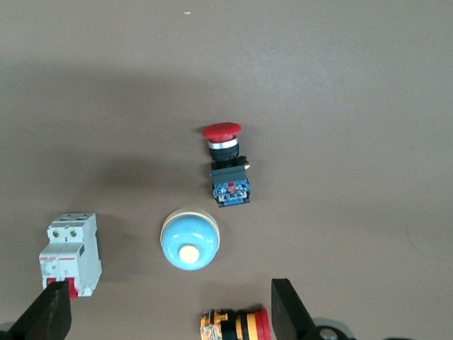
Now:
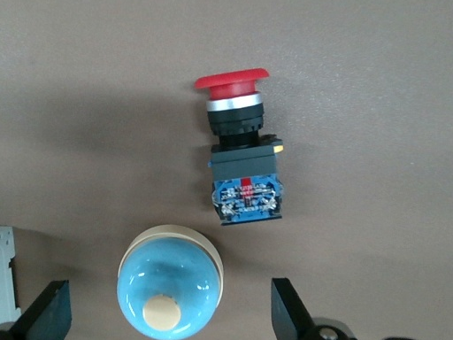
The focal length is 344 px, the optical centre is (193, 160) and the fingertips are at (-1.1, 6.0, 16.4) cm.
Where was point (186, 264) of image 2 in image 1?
[199, 228]
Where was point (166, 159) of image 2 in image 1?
[186, 171]
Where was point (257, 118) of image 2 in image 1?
[236, 151]
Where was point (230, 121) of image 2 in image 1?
[221, 154]
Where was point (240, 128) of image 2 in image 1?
[227, 157]
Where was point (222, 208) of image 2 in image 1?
[218, 198]
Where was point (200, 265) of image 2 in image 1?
[207, 228]
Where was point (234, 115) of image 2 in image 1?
[223, 151]
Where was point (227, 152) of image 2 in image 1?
[220, 169]
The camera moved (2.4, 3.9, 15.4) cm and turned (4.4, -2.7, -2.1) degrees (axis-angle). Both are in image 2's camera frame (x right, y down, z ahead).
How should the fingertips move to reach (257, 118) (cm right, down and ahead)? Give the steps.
Same point in image 1: (236, 151)
Lens distortion: small
With the camera's turn undone = (236, 151) rotated by (-4.4, 2.7, 2.1) degrees = (252, 179)
Parallax in y = 179 - 118 = 61 px
Pixels from centre = 179 - 160 = 19 px
Depth = (focal length * move down - pixels from centre * move ahead) / parallax = (344 * 3.9 - 19 * 15.4) / 61 = (1341.6 - 292.6) / 61 = 1049 / 61 = 17.2 cm
Right of the camera = (x - centre x) * depth / focal length = (257 - 193) * 17.2 / 344 = 3.2 cm
Down from the camera = (y - centre y) * depth / focal length = (118 - 160) * 17.2 / 344 = -2.1 cm
From the fingertips = (right, down, depth) - fingertips = (3.2, -2.1, 17.2) - (-1.1, 6.0, 16.4) = (4.3, -8.1, 0.8) cm
Is that point where the fingertips would close? no
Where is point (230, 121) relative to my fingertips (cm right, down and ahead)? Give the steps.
Same point in image 1: (221, 154)
Lens distortion: small
With the camera's turn undone = (221, 154) rotated by (-4.4, 2.7, 2.1) degrees = (237, 182)
Parallax in y = 182 - 121 = 61 px
Pixels from centre = 182 - 160 = 22 px
Depth = (focal length * move down - pixels from centre * move ahead) / parallax = (344 * 3.9 - 22 * 15.4) / 61 = (1341.6 - 338.8) / 61 = 1002.8 / 61 = 16.4 cm
Right of the camera = (x - centre x) * depth / focal length = (230 - 193) * 16.4 / 344 = 1.8 cm
Down from the camera = (y - centre y) * depth / focal length = (121 - 160) * 16.4 / 344 = -1.9 cm
From the fingertips = (right, down, depth) - fingertips = (1.8, -1.9, 16.4) - (-1.1, 6.0, 16.4) = (2.9, -7.9, 0.0) cm
Is that point where the fingertips would close? no
